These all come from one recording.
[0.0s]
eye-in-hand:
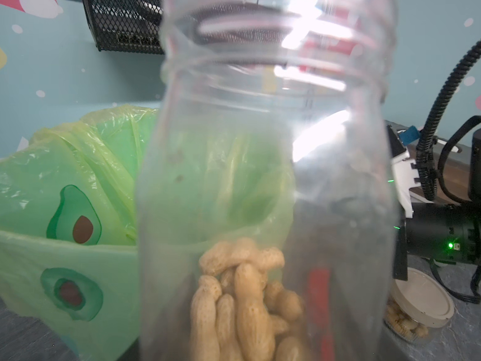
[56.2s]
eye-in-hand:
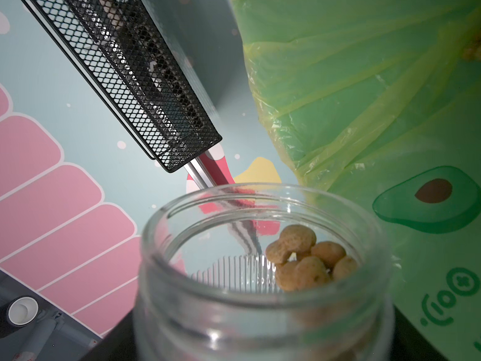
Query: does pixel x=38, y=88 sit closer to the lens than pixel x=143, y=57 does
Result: no
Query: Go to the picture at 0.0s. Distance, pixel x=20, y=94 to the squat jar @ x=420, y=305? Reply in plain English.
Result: The vector from pixel x=20, y=94 to the squat jar @ x=420, y=305 has a length of 74.3 cm.
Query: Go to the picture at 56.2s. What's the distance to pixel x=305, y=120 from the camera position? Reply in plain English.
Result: Along the camera's viewing axis, pixel x=305, y=120 is 17.7 cm out.
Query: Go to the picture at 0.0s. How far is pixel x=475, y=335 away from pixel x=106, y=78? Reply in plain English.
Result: A straight line from pixel x=475, y=335 to pixel x=106, y=78 would be 82.6 cm long.
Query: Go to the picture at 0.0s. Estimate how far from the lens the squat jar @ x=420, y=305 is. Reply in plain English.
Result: The squat jar @ x=420, y=305 is at a depth of 28.3 cm.
